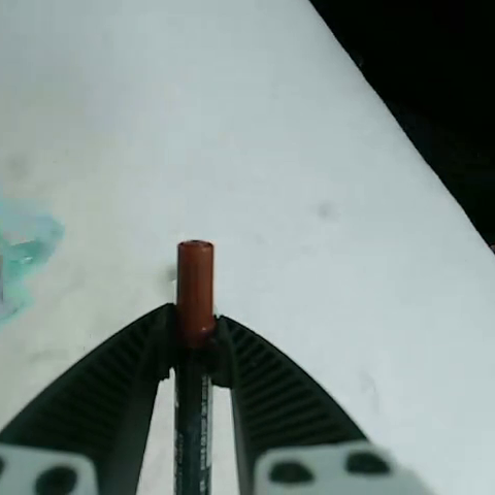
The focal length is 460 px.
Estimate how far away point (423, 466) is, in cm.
35.4
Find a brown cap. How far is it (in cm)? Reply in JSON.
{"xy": [195, 299], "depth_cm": 12.5}
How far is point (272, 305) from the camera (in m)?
0.33
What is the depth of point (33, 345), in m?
0.28
